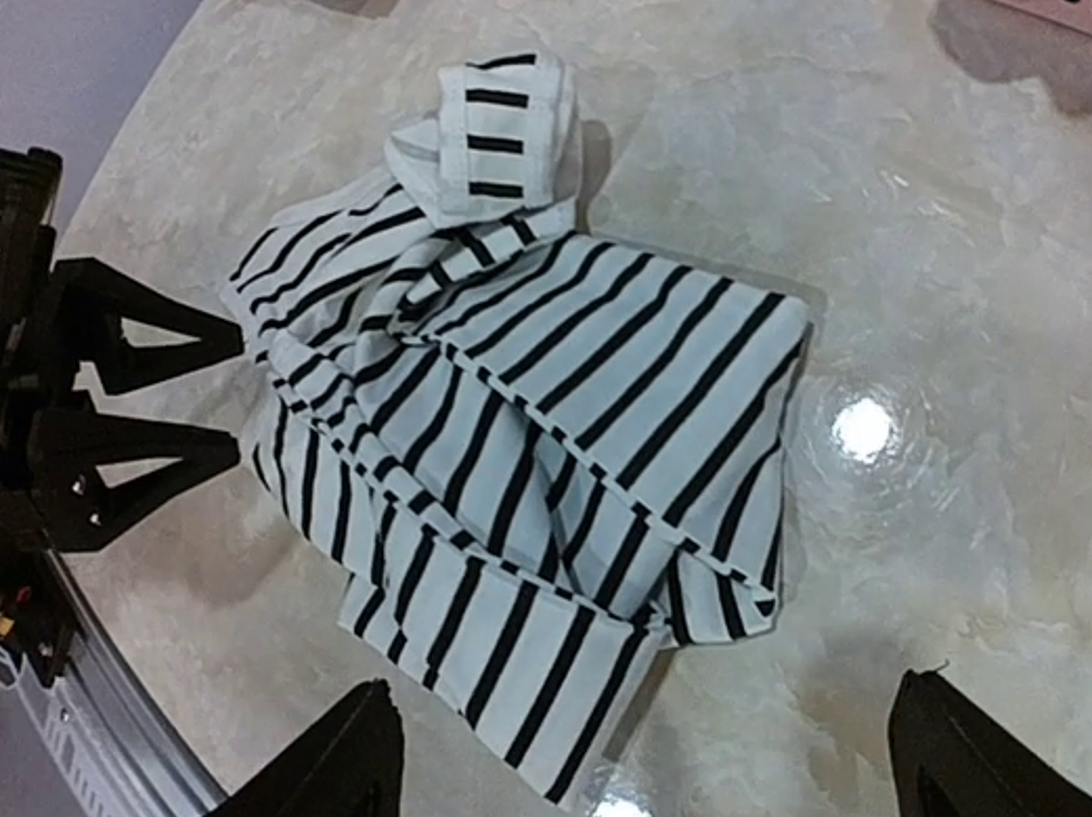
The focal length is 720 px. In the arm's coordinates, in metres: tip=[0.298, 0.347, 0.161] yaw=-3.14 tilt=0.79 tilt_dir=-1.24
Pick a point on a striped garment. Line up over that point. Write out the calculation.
Striped garment: pixel (520, 415)
Where the gripper would land: (781, 631)
Gap right in the picture ≈ -0.078 m
Gap up in the picture ≈ 0.075 m
Picture right, in the arm's axes = (cos(yaw), sin(yaw)) = (cos(-3.14), sin(-3.14)) = (-1.000, -0.002)
Picture up, in the arm's axes = (-sin(yaw), cos(yaw)) = (0.002, -1.000)
Move = gap right · picture right + gap up · picture up = -0.078 · (-1.000, -0.002) + 0.075 · (0.002, -1.000) = (0.078, -0.075) m
New position = tip + move = (0.298, 0.347) + (0.078, -0.075) = (0.376, 0.272) m
Length of the move = √(0.078² + (-0.075)²) = 0.108 m
Lined up before moving (within 0.02 m)? 0.108 ≥ 0.02, so no
